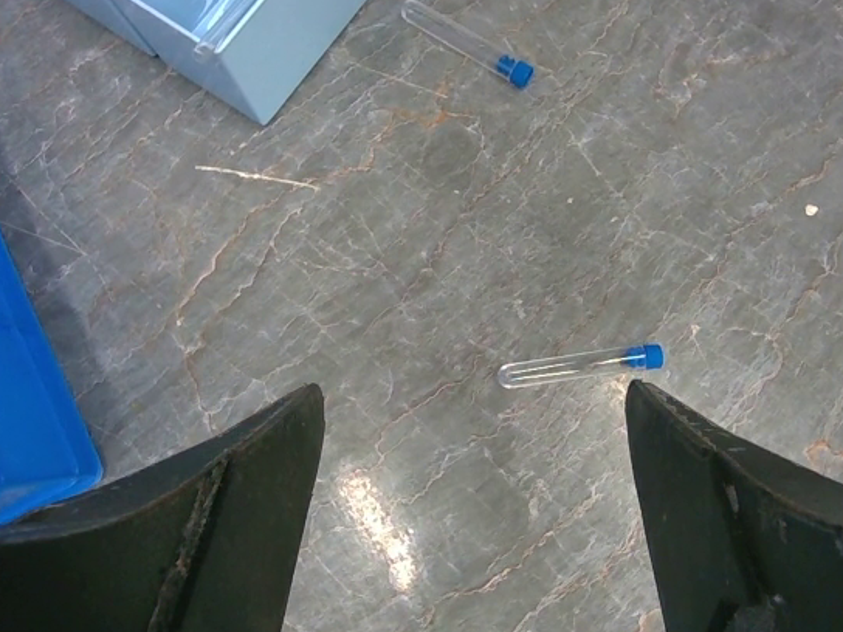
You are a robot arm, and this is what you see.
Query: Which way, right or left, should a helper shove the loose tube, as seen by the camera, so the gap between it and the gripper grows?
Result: right
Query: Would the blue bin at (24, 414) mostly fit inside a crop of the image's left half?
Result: yes
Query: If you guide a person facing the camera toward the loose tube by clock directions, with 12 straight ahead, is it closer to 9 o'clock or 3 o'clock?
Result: 9 o'clock
